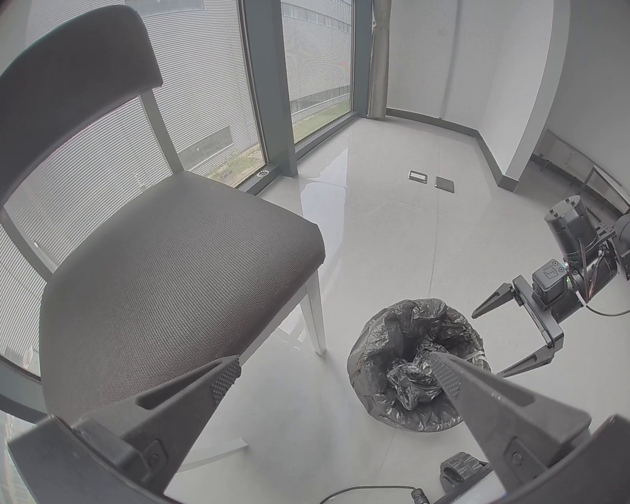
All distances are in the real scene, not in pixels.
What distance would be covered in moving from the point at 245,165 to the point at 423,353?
1.103 metres

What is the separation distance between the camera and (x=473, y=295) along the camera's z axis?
23.40 inches

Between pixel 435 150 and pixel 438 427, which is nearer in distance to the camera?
pixel 438 427

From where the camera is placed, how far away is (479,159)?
134.9 centimetres

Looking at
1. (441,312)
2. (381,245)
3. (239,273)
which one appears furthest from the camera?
(381,245)

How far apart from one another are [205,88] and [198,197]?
74.8cm

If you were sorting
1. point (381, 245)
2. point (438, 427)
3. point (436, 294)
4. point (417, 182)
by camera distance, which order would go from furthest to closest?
point (417, 182)
point (381, 245)
point (436, 294)
point (438, 427)

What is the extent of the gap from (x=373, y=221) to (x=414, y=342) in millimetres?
601

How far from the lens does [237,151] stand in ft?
3.064

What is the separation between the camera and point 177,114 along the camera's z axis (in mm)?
590

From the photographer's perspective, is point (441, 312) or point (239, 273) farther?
point (441, 312)

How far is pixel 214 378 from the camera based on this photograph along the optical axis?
0.244 feet

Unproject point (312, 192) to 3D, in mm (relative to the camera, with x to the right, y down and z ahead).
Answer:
(-15, -308, 1034)

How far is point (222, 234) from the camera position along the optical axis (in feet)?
0.661

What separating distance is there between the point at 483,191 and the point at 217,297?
148.9 centimetres

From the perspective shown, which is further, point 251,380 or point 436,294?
point 436,294

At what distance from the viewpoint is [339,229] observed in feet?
2.763

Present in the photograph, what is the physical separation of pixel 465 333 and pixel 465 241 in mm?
622

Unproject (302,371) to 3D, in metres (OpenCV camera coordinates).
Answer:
(-0.037, 0.320, 0.498)

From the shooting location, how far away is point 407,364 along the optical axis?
0.347 m

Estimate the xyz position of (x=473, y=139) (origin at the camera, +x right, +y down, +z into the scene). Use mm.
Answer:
(1726, -1265, 1702)

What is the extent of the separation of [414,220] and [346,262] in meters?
0.404

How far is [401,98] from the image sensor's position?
1867 millimetres
